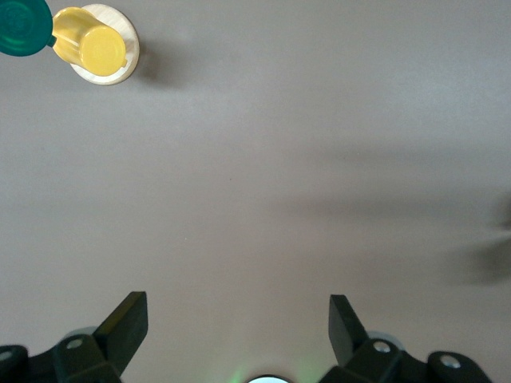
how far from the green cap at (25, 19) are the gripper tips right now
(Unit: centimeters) That's about 32.4 cm.
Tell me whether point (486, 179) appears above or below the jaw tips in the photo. Point (486, 179) appears above the jaw tips in the photo.
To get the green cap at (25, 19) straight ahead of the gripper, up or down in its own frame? Go up.
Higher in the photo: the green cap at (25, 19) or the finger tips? In the photo, the green cap at (25, 19) appears higher than the finger tips.
